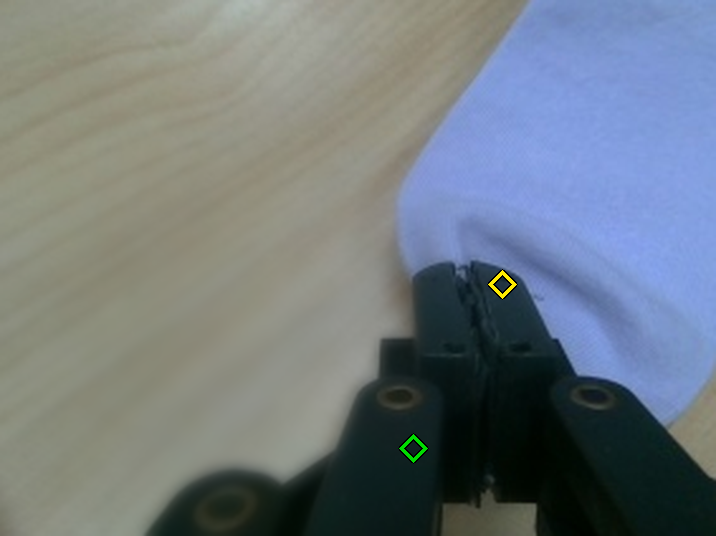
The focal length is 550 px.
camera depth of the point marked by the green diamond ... 6.1 cm
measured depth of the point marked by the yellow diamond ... 9.0 cm
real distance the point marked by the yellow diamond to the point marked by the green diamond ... 3.8 cm
